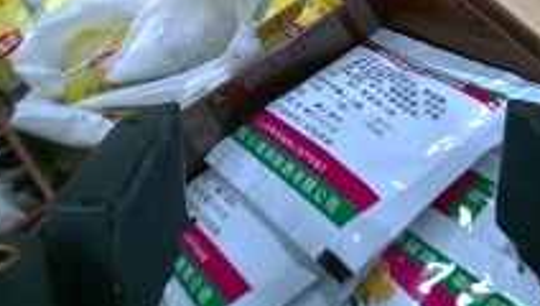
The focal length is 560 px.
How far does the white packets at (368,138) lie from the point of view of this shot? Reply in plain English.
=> The camera sees the white packets at (368,138) at a depth of 15.4 cm.
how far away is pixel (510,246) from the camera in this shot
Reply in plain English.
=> Seen from the camera, pixel (510,246) lies at a depth of 14.3 cm.
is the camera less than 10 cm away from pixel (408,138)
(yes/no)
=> No.
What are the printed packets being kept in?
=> A brown box or tray
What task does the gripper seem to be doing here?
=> Reaching for a packet
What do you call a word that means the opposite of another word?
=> An antonym
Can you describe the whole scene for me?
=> Dark gripper jaws are at the left and right edges of the view, with several white packets printed with Chinese text and red and green bands between them. The packets lie in a brown container with a raised edge. Beyond that edge are yellow packages and some whitish plastic wrapping.
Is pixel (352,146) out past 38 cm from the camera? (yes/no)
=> No.
